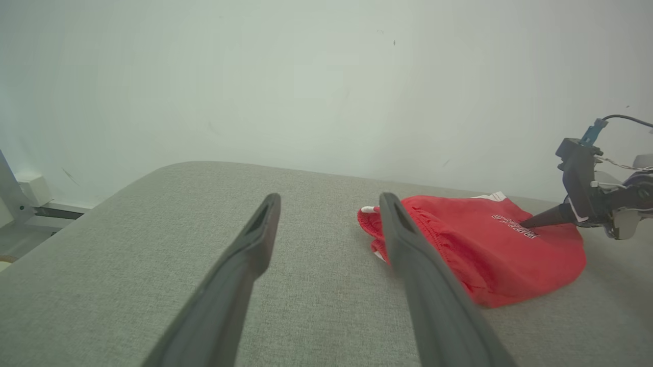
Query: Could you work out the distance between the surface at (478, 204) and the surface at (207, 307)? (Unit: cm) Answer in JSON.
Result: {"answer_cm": 39.4}
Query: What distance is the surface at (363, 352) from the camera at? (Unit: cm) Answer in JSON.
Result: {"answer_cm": 18.9}
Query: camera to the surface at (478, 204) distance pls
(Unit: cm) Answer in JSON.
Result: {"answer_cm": 36.0}
